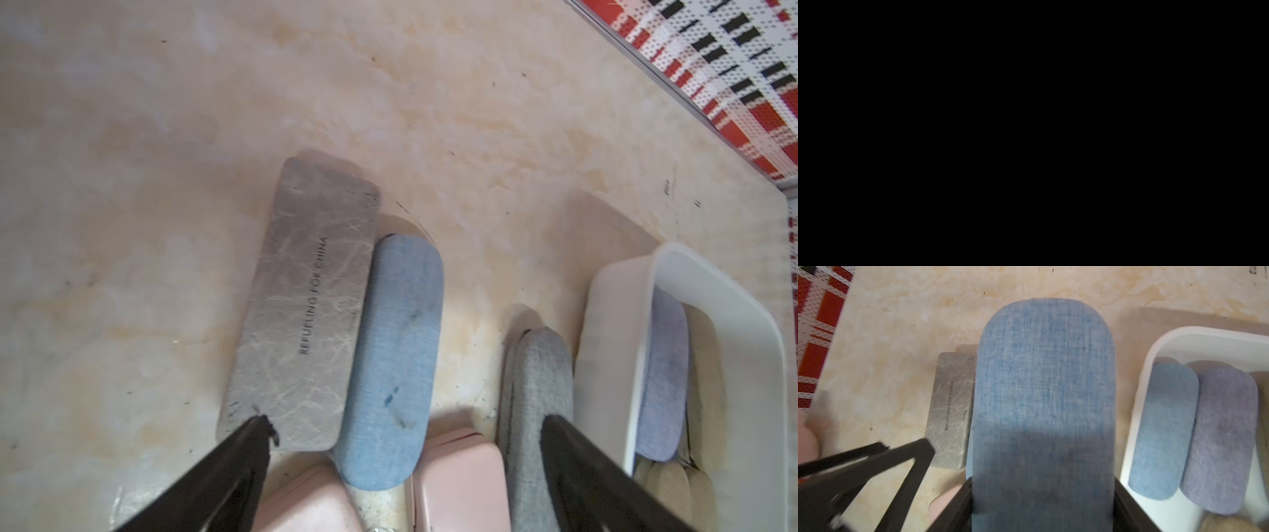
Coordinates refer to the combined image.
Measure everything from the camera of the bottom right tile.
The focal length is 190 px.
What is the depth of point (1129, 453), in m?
0.204
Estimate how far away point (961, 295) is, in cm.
36.2
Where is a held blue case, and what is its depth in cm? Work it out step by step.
Location: (1045, 392)
Edges: (971, 426), (1114, 428)
Size in pixels = √((1114 - 971)² + (428 - 426)²) = 143 px
Real size ≈ 6.1 cm
Distance from the camera = focal length · real size / size in pixels = 190 · 6.1 / 143 = 8.1 cm
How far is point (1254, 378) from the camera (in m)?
0.236
